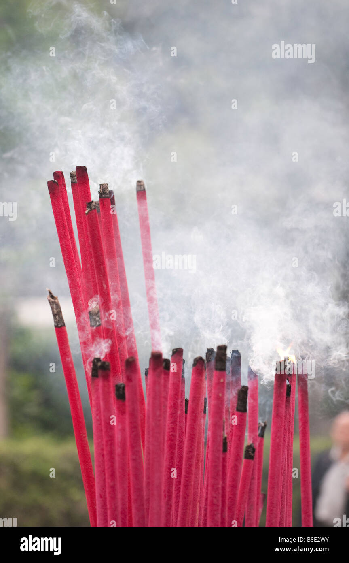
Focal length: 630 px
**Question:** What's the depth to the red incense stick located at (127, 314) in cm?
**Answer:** 52.8 centimeters

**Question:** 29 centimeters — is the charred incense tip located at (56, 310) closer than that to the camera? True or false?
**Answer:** false

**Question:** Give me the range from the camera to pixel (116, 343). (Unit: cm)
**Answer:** 50.2 centimeters

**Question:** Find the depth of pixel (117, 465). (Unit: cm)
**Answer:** 46.0 centimeters

